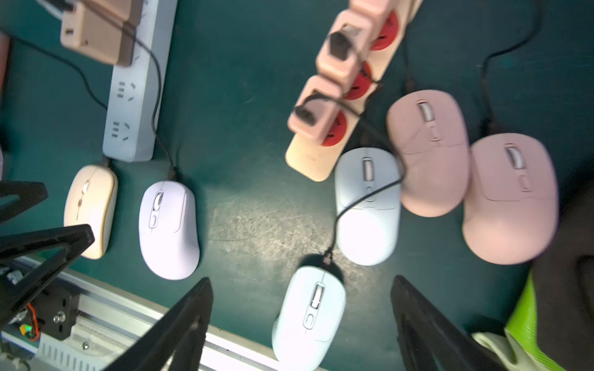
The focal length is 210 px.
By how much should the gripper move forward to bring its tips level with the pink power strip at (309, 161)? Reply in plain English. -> Along the gripper's pointing direction, the pink power strip at (309, 161) lies ahead of the fingertips by 0.124m.
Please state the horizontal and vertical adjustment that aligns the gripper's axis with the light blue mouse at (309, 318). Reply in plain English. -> The sideways and vertical offset from the gripper's axis to the light blue mouse at (309, 318) is 0.006m right and 0.118m down.
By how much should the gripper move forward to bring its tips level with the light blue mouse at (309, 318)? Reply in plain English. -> Along the gripper's pointing direction, the light blue mouse at (309, 318) lies ahead of the fingertips by 0.061m.
